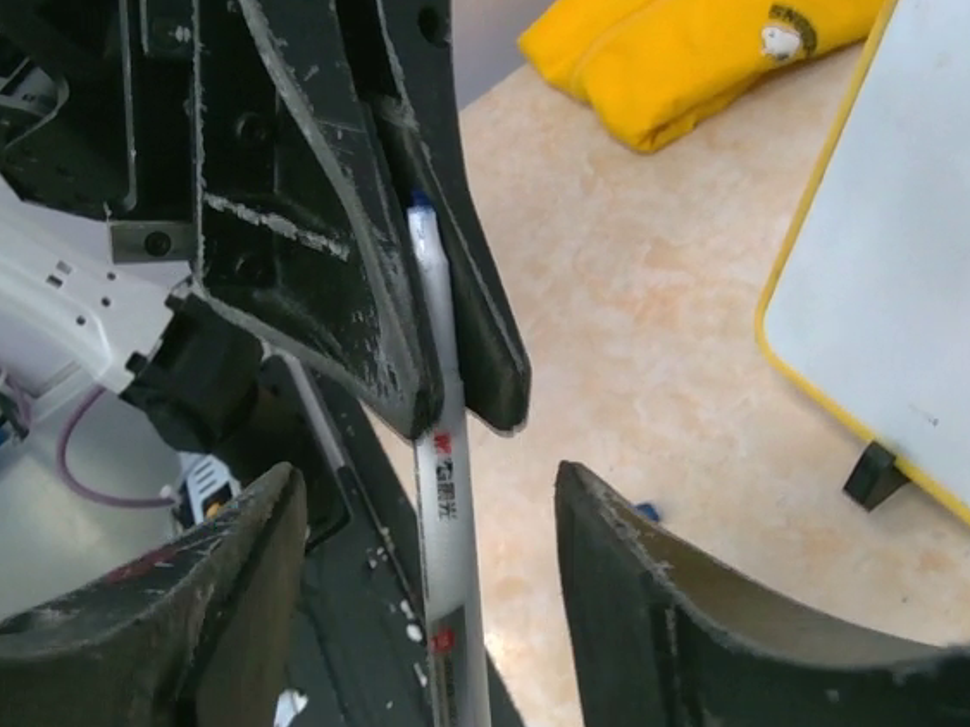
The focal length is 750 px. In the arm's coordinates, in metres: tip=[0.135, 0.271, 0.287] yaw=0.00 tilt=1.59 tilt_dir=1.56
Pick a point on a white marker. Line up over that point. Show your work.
White marker: at (443, 460)
Where the gripper would land: (432, 478)
Offset right in the image ≈ 0.011 m
Offset up in the image ≈ -0.011 m, ignoring height (the point only appears above the landing spot because of the viewpoint)
Image right, in the arm's axes = (cos(yaw), sin(yaw)) = (cos(0.00), sin(0.00)) = (1.000, 0.000)
Image up, in the arm's axes = (-sin(yaw), cos(yaw)) = (0.000, 1.000)
Move = offset right × image right + offset up × image up = 0.011 × (1.000, 0.000) + (-0.011) × (0.000, 1.000) = (0.011, -0.011) m
New position = tip + move = (0.135, 0.271) + (0.011, -0.011) = (0.146, 0.260) m
Distance to move = √(0.011² + (-0.011)²) = 0.016 m
Lined up already (within 0.02 m)? 0.016 < 0.02, so yes
